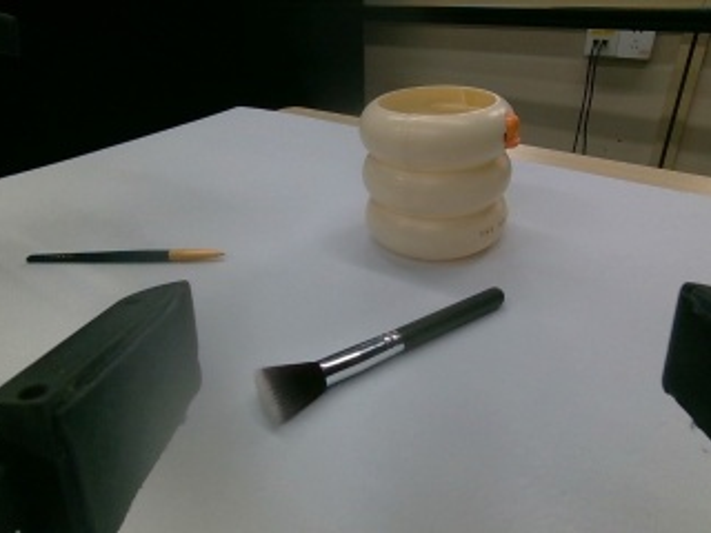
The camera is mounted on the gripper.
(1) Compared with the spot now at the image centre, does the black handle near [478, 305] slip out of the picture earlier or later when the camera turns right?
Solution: later
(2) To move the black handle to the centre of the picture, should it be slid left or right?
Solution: left
